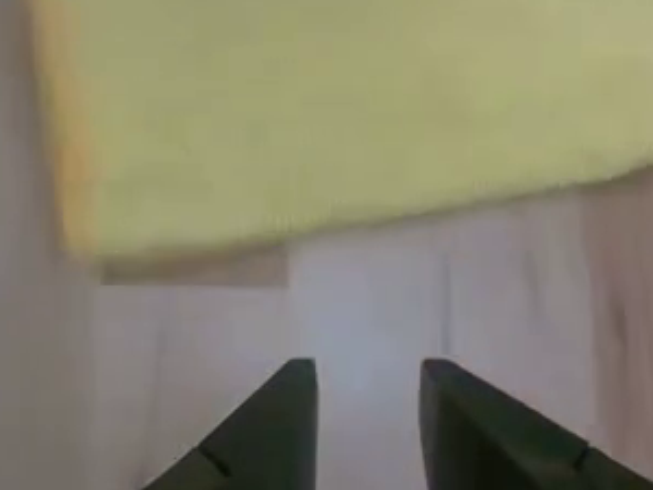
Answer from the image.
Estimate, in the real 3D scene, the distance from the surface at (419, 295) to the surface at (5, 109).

I'd say 0.114 m.

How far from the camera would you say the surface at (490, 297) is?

I'd say 0.195 m.

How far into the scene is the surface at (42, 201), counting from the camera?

I'd estimate 0.166 m.

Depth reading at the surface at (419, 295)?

0.189 m from the camera.

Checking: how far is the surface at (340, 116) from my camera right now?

Estimated at 0.192 m.

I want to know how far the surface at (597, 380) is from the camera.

0.198 m from the camera.

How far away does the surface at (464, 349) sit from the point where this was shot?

Its depth is about 0.189 m.

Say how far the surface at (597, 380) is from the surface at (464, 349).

Looks like 0.041 m.

